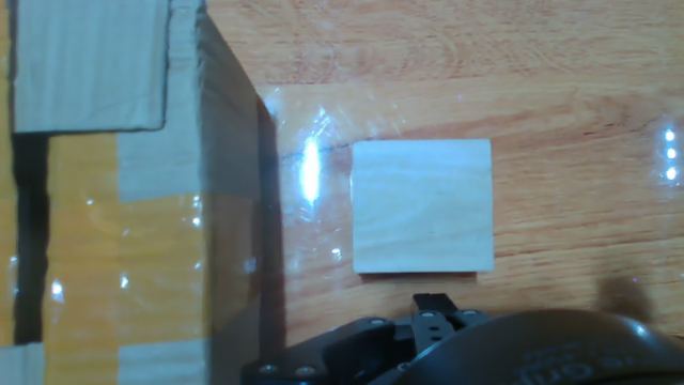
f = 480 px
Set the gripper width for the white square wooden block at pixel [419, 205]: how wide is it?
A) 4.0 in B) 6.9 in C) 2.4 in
C)
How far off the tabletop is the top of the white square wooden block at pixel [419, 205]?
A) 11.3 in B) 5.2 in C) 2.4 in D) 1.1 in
C)
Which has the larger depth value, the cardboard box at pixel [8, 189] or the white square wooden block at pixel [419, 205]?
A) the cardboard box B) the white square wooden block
B)
